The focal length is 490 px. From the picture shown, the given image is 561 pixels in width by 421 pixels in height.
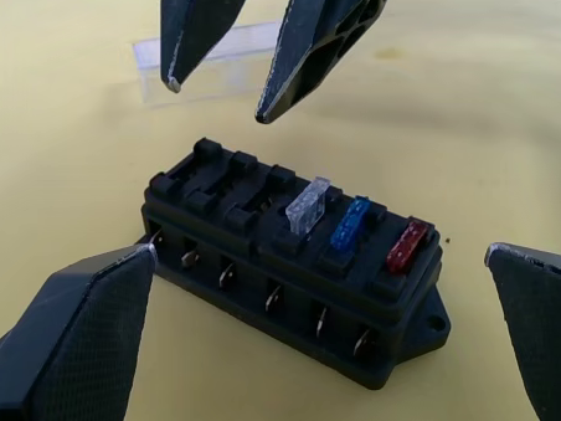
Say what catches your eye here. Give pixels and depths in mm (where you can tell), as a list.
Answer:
- clear cover [152, 60]
- black fuse box [293, 255]: 138 mm

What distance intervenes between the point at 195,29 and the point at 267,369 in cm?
9.9

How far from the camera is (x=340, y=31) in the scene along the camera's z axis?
0.415 ft

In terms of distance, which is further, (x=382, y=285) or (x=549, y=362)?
(x=382, y=285)

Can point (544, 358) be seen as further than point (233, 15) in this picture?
No

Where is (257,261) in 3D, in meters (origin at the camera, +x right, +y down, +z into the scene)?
(-0.007, 0.015, 0.144)

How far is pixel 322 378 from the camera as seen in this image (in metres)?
0.140

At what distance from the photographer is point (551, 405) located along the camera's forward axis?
0.079 meters

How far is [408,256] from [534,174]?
107 millimetres

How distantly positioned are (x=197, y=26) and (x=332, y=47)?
0.038 m

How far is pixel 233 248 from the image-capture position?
14.5 cm

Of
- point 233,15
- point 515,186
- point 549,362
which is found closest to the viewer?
point 549,362

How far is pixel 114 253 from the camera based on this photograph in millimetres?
90

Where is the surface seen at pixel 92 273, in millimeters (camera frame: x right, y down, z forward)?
(-30, 10, 76)

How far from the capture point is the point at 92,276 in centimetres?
7.5

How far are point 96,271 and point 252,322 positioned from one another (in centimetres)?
8.0

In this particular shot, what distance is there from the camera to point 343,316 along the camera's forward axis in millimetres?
135

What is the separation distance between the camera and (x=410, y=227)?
0.457ft
